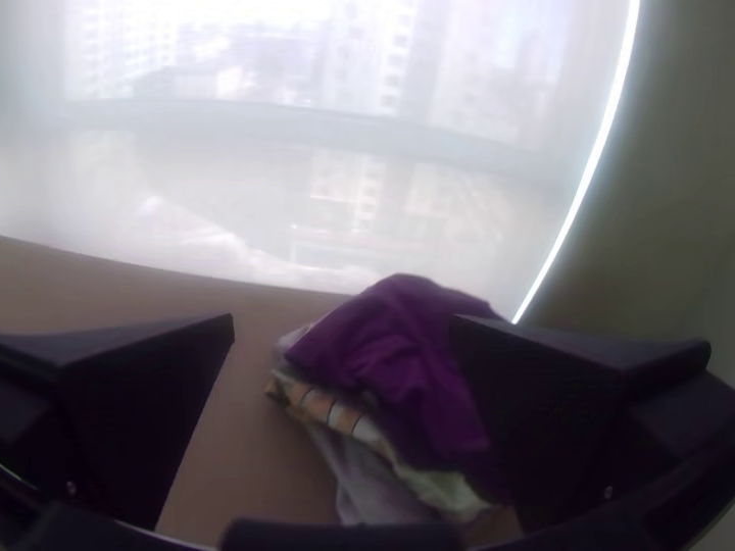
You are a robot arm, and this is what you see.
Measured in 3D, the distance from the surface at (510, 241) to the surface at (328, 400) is 57 cm.
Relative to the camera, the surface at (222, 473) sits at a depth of 28 cm.
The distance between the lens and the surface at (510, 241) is 72 cm.
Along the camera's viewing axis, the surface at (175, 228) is 66 cm out.
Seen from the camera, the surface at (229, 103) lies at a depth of 52 cm.
